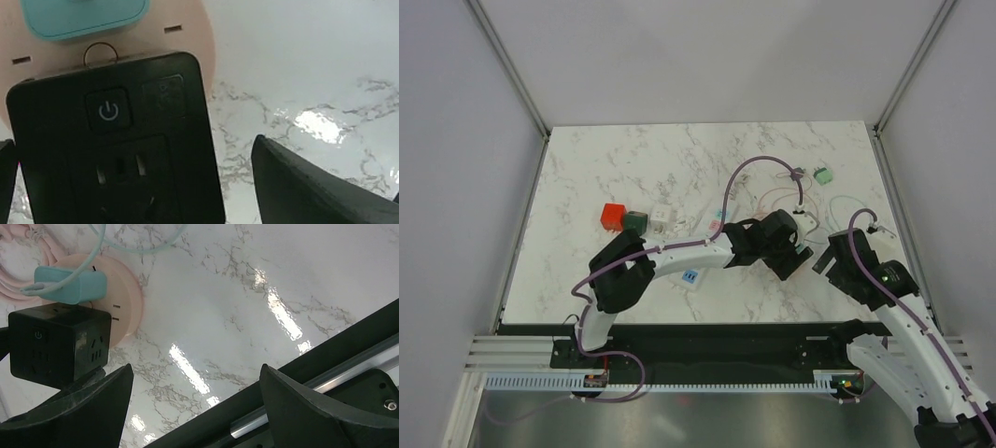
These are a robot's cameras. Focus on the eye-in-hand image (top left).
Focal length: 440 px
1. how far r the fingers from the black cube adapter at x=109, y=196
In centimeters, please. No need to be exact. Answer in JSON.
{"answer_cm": 2}
